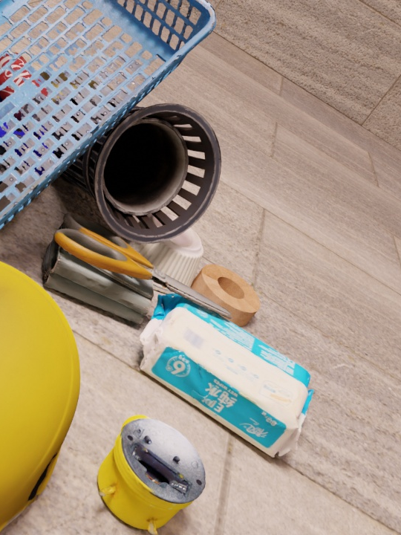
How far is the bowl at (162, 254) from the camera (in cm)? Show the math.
Edges: (130, 244), (202, 244)
Actual size across the line of sight ≈ 9.6 cm
Size in pixels = 202 - 130 = 72 px
Focal length ≈ 680 px
Depth = focal length × actual size / size in pixels = 680 × 9.6 / 72 = 90.7 cm
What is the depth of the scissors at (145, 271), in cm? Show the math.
Edges: (63, 221), (231, 318)
Actual size across the line of sight ≈ 21.6 cm
Size in pixels = √((231 - 63)² + (318 - 221)²) = 194 px
Depth = focal length × actual size / size in pixels = 680 × 21.6 / 194 = 75.7 cm
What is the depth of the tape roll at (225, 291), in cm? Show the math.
Edges: (200, 269), (255, 314)
Actual size across the line of sight ≈ 9.6 cm
Size in pixels = √((255 - 200)² + (314 - 269)²) = 71 px
Depth = focal length × actual size / size in pixels = 680 × 9.6 / 71 = 91.9 cm
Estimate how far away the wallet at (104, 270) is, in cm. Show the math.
Edges: (45, 251), (152, 304)
Actual size across the line of sight ≈ 14.0 cm
Size in pixels = √((152 - 45)² + (304 - 251)²) = 119 px
Depth = focal length × actual size / size in pixels = 680 × 14.0 / 119 = 80.0 cm
